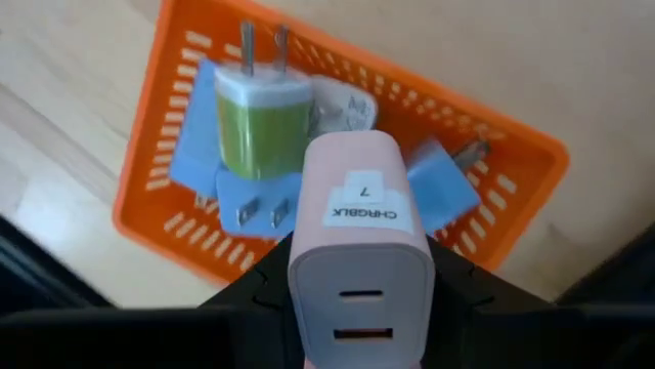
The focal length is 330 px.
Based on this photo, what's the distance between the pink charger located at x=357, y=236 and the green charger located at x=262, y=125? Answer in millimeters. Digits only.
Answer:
64
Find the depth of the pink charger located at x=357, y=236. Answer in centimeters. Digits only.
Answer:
6.3
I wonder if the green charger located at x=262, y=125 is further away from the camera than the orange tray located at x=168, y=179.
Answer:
no
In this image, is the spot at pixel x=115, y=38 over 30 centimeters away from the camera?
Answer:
no
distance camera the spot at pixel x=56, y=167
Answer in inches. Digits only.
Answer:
8.7
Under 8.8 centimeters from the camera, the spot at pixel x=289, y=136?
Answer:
no
